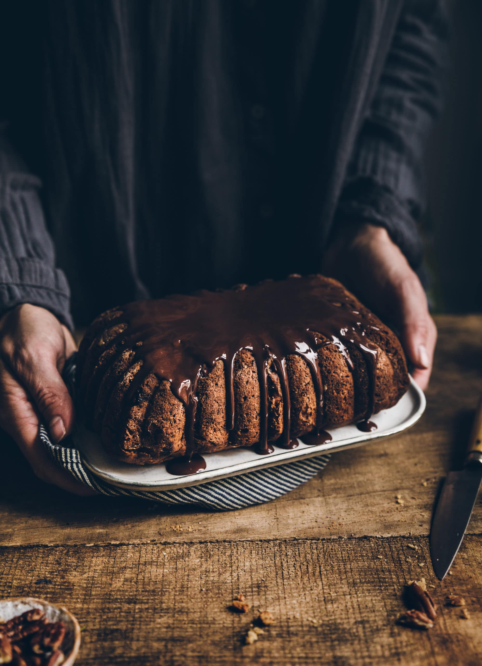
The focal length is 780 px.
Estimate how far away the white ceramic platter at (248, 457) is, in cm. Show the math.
Opposite edges: (82, 460), (422, 413)
Physical size ≈ 25.3 cm
Apparent size = √((422 − 82)² + (460 − 413)²) = 343 px
Distance from the camera = focal length × physical size ÷ apparent size = 780 × 25.3 ÷ 343 = 57.5 cm
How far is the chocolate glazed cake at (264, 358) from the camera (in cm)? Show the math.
Opposite edges: (76, 398), (402, 346)
Physical size ≈ 24.9 cm
Apparent size = √((402 − 76)² + (398 − 346)²) = 330 px
Distance from the camera = focal length × physical size ÷ apparent size = 780 × 24.9 ÷ 330 = 58.9 cm
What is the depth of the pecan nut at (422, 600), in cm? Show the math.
Opposite edges: (409, 581), (433, 620)
Physical size ≈ 3.0 cm
Apparent size = √((433 − 409)² + (620 − 581)²) = 46 px
Distance from the camera = focal length × physical size ÷ apparent size = 780 × 3.0 ÷ 46 = 50.9 cm
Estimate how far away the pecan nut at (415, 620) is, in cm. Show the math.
Opposite edges: (399, 616), (433, 623)
Physical size ≈ 2.3 cm
Apparent size = √((433 − 399)² + (623 − 616)²) = 35 px
Distance from the camera = focal length × physical size ÷ apparent size = 780 × 2.3 ÷ 35 = 51.3 cm
